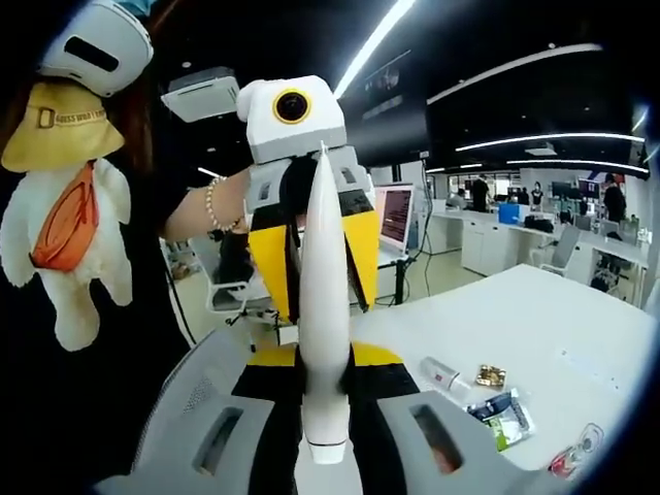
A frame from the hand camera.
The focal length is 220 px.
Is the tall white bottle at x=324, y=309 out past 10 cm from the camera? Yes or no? no
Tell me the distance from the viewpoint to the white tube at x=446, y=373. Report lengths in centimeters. approx. 30 cm
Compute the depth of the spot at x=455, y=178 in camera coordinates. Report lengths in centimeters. approx. 463 cm
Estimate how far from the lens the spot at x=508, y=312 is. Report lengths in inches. approx. 18 in
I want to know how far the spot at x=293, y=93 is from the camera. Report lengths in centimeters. approx. 12 cm
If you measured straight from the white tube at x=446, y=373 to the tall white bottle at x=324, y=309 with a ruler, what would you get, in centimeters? approx. 37 cm
